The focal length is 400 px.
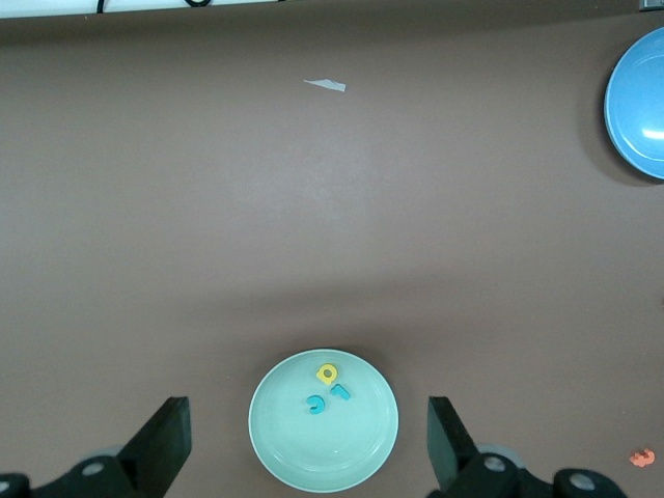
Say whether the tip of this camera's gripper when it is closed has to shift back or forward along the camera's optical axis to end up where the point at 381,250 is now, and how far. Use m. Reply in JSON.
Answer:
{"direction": "forward", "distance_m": 0.376}

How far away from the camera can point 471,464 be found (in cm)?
10.6

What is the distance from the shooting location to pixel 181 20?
0.51 metres

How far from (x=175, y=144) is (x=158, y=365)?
0.976 feet

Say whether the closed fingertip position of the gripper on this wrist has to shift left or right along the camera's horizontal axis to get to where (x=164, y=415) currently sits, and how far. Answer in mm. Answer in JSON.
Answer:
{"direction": "left", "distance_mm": 46}

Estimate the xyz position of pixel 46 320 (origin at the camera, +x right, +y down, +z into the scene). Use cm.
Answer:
(-38.9, 9.0, 53.6)

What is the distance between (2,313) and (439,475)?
627 mm

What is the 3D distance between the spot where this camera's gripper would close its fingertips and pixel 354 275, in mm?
381

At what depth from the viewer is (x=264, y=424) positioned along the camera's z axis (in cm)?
53.9

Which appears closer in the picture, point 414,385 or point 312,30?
point 312,30

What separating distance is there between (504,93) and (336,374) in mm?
436

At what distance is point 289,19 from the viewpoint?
516mm

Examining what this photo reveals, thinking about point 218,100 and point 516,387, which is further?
point 516,387

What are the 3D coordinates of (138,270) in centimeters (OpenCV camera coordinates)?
(-26.2, 2.2, 53.4)

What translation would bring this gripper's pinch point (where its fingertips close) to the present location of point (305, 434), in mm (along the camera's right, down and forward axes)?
(-30, 187, 387)

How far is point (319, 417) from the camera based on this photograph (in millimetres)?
550

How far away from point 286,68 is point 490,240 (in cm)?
35.2

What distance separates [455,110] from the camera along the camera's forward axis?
20.83 inches

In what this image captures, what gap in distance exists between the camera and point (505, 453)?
0.56 m

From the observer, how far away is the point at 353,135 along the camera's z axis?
1.733 feet

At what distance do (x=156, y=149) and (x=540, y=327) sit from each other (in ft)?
1.87

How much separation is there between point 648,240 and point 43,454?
88.4 cm

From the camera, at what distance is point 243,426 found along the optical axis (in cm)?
55.4

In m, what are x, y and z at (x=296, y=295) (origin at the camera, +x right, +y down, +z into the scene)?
(-0.052, 0.056, 0.542)
